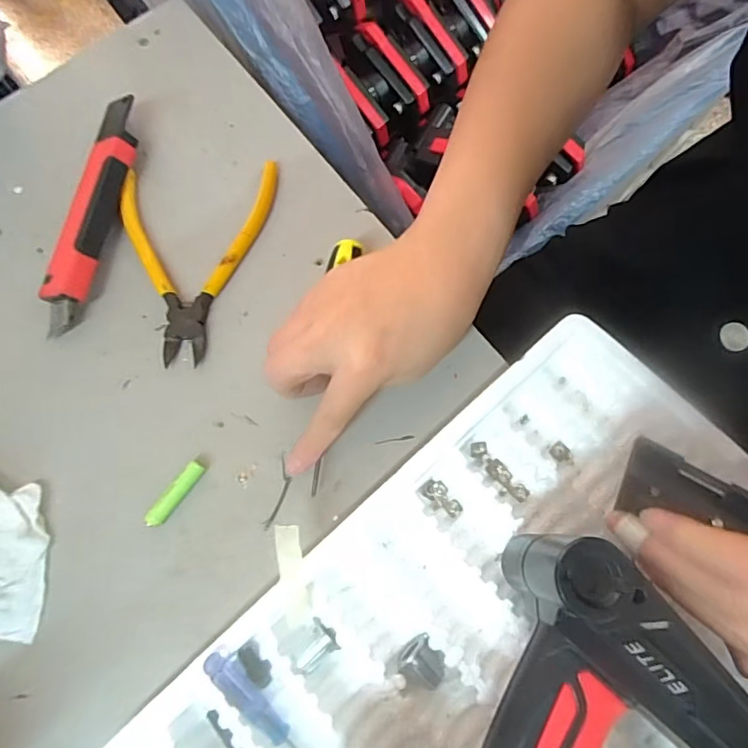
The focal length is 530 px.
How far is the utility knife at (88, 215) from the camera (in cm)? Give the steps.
Opposite edges: (132, 104), (49, 332)
Actual size parallel to the image plane ≈ 16.3 cm
Size in pixels = √((132 − 49)² + (332 − 104)²) = 243 px
Distance from the camera = focal length × actual size / size in pixels = 530 × 16.3 / 243 = 35.6 cm
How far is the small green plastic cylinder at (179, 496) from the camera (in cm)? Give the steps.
Opposite edges: (205, 458), (148, 527)
Actual size parallel to the image plane ≈ 5.3 cm
Size in pixels = √((205 − 148)² + (527 − 458)²) = 89 px
Distance from the camera = focal length × actual size / size in pixels = 530 × 5.3 / 89 = 31.6 cm
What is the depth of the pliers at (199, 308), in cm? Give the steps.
Opposite edges: (274, 161), (164, 366)
Actual size parallel to the image plane ≈ 15.4 cm
Size in pixels = √((274 − 164)² + (366 − 161)²) = 233 px
Distance from the camera = focal length × actual size / size in pixels = 530 × 15.4 / 233 = 35.0 cm
